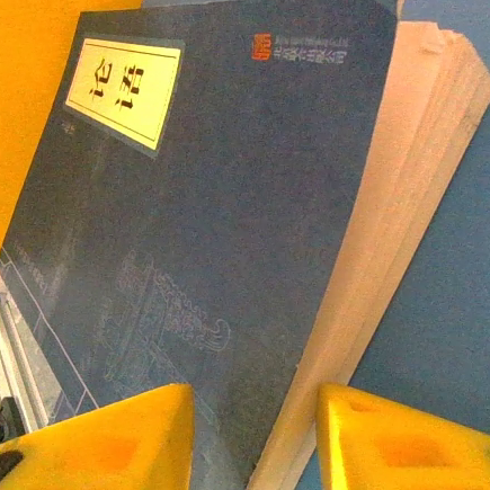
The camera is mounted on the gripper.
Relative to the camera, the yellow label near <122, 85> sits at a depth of 6.1 inches.
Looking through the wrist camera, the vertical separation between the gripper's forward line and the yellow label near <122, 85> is 2.1 inches up.
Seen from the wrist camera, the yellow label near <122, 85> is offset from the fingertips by 1.8 inches left.
